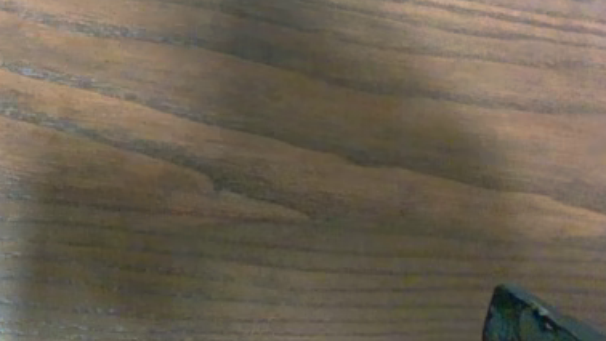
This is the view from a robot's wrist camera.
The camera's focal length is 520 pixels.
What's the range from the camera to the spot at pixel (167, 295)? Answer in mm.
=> 150
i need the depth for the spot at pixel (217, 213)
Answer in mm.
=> 159
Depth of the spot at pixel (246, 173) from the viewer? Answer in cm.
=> 16.4
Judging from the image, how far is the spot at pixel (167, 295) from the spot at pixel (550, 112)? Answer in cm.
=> 15.3
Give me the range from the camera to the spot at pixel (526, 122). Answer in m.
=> 0.203
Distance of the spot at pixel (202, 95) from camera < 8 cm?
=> No.
